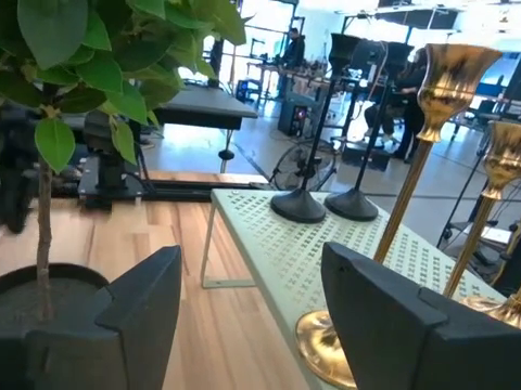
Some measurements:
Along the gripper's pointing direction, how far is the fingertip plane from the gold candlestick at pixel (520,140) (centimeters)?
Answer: 10.1 cm
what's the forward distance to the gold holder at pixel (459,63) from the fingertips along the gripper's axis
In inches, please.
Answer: 2.9 in
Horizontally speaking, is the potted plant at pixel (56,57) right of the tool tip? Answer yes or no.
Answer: no
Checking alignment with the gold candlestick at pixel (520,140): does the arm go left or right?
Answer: right
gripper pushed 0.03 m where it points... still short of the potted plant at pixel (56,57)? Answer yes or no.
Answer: yes
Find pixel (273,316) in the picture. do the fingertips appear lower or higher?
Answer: higher
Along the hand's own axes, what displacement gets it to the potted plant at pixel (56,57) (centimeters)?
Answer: 7.8 cm left, 5.9 cm up, 5.8 cm forward
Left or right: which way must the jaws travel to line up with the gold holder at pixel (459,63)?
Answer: right
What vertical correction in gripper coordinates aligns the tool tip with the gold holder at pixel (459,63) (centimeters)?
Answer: 5.7 cm up
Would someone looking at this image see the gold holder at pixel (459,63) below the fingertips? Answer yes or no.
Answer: no
